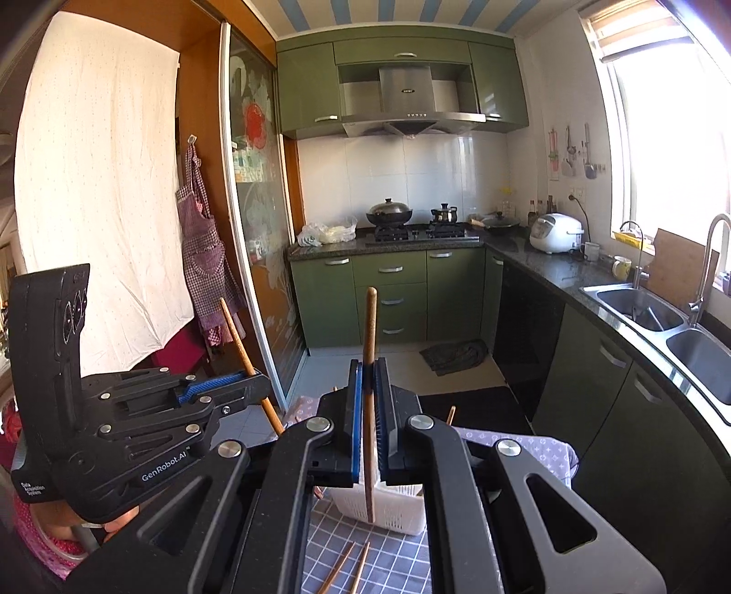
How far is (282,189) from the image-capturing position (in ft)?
5.77

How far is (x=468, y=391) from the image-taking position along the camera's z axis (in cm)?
156.9

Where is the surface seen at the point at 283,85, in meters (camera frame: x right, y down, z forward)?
(-0.546, -1.476, 1.443)

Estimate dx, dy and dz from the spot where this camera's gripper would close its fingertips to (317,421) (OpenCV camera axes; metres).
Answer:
(-0.015, 0.000, -0.049)

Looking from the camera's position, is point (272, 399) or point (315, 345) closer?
point (272, 399)

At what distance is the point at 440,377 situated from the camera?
5.693 ft

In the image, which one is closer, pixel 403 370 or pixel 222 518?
pixel 222 518

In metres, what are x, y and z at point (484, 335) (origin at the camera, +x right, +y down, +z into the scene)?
(0.858, 0.240, 1.862)

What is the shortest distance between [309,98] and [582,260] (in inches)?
76.34

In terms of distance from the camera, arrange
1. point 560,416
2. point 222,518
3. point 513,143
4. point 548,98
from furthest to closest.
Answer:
point 513,143 → point 548,98 → point 560,416 → point 222,518

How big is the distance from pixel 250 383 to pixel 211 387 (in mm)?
26

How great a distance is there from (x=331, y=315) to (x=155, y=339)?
1.20 m

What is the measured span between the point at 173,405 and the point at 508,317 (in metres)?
1.59

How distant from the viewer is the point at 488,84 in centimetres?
137.5

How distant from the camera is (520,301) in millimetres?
1271

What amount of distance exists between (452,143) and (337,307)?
1569mm

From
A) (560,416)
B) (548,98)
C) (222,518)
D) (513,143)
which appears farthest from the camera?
(513,143)

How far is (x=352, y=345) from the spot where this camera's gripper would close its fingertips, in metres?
1.93

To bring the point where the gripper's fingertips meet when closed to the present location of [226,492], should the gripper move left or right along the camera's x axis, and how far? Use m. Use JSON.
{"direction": "left", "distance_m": 0.034}

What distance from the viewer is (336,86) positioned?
1457 millimetres

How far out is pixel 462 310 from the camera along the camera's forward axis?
188.1cm

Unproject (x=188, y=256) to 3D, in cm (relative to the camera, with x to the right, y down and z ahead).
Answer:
(-82.1, -21.1, 112.2)

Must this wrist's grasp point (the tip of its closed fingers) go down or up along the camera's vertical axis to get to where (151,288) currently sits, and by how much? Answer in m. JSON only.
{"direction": "up", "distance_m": 0.090}

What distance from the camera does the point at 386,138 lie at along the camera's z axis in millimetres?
1924

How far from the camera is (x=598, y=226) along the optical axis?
112.8 centimetres

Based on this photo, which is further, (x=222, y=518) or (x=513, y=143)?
(x=513, y=143)

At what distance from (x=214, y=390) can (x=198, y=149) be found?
4.483 feet
